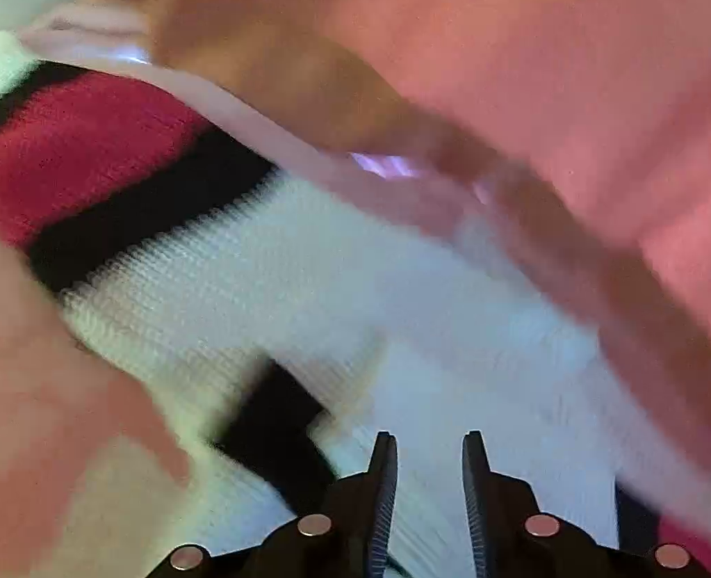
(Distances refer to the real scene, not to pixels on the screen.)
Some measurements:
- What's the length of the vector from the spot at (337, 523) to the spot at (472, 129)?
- About 27 centimetres
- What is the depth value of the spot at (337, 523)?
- About 8 centimetres
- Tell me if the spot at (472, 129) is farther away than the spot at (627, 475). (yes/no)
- Yes
